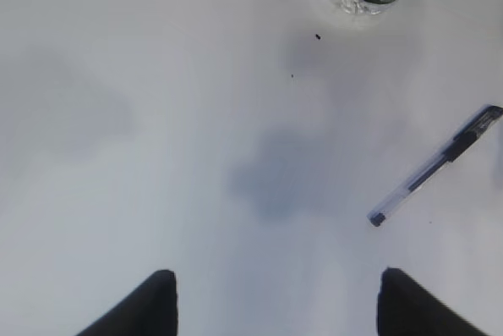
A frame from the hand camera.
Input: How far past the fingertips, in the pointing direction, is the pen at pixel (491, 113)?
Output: approximately 24.6 centimeters
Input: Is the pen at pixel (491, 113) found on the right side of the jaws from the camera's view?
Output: yes
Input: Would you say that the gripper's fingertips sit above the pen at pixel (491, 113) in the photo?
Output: no
